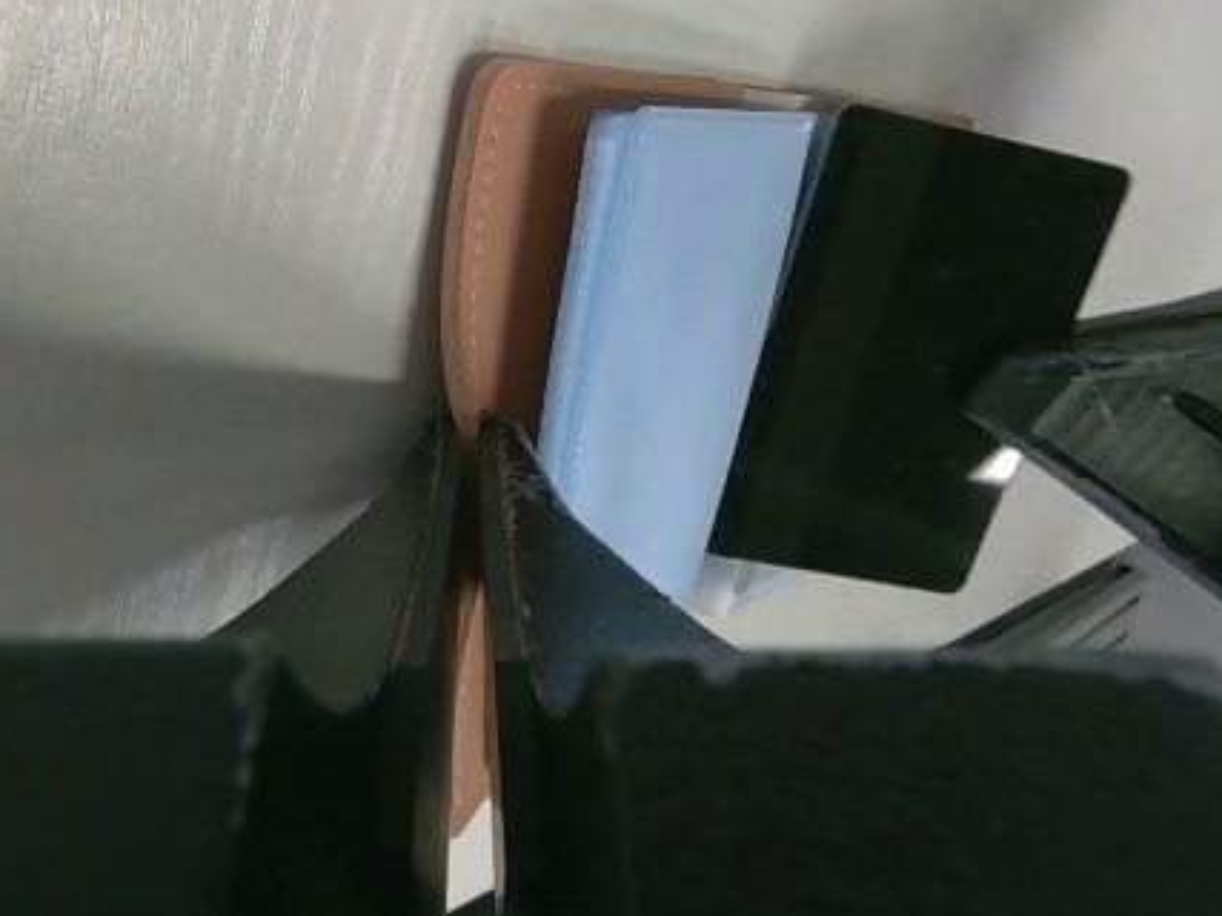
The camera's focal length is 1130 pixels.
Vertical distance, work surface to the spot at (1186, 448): 6.3 cm.
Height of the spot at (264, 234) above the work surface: 0.0 cm.
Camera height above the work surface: 9.0 cm.
